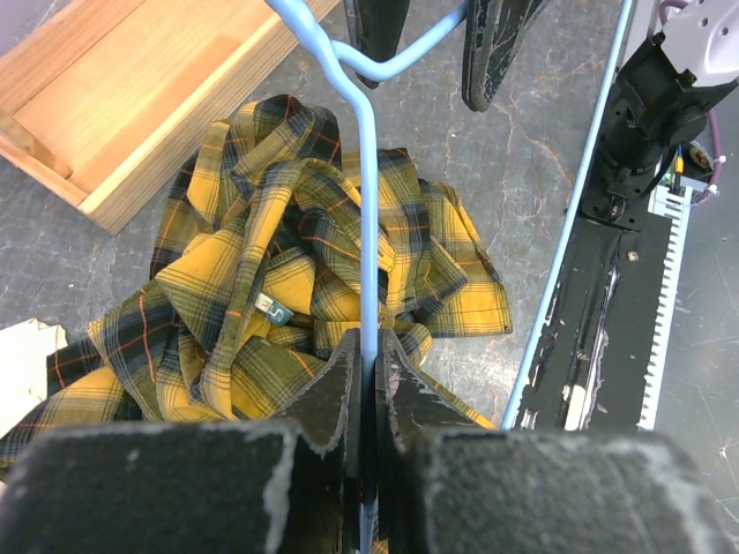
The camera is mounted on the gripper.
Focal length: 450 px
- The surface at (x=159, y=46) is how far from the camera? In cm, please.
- About 58.5 cm
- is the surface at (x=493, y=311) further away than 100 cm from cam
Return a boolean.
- False
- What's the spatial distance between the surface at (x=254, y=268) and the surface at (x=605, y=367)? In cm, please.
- About 35.6 cm
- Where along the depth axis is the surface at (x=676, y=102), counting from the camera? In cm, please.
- About 39.3 cm
